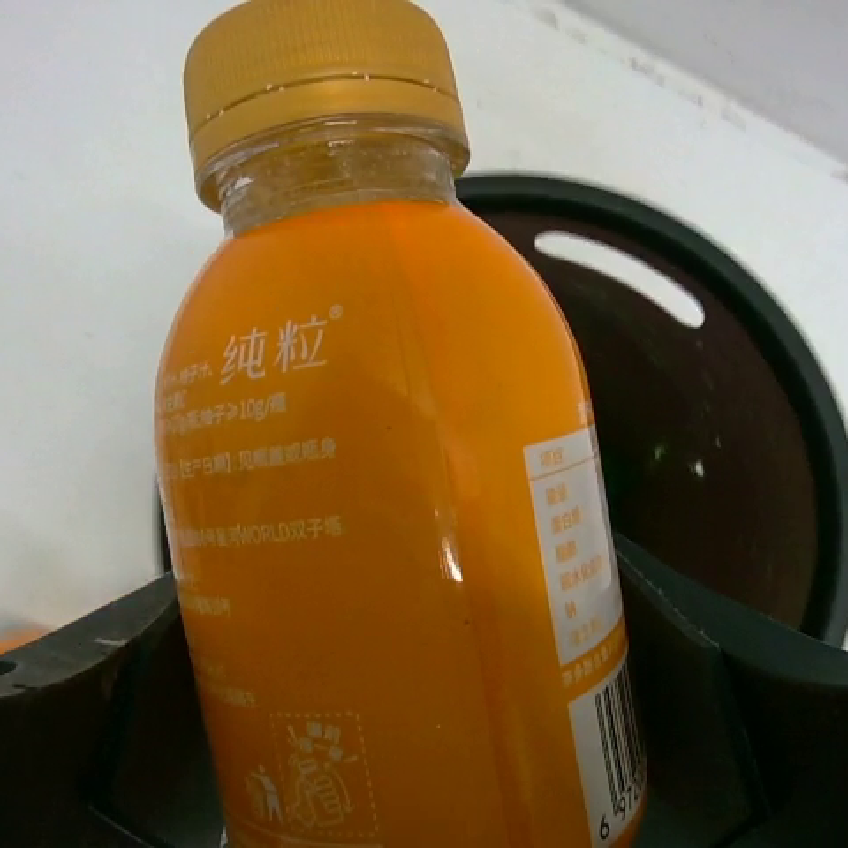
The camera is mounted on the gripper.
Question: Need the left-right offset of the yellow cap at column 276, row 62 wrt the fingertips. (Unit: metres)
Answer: left: 0.018 m

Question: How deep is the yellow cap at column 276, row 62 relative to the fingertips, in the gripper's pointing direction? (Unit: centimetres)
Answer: 1.5 cm

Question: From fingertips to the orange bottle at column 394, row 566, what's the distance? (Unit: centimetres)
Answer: 7.0 cm

